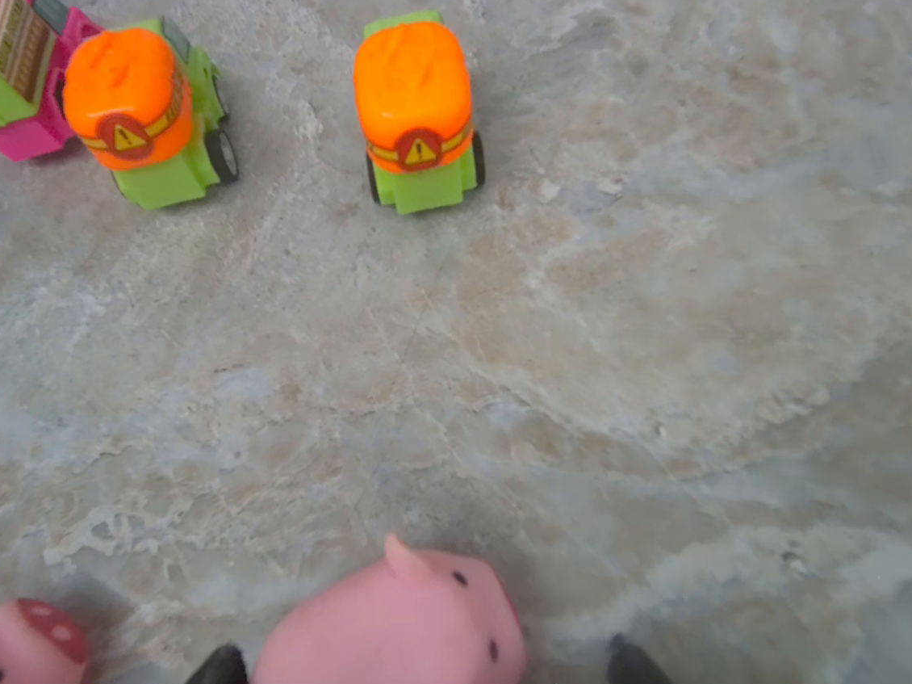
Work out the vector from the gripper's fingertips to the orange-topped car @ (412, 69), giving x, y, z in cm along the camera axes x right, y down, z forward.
(-0.2, -11.0, 2.2)
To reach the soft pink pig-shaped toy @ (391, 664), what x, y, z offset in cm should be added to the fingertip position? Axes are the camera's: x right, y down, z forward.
(-0.4, -0.8, -1.2)
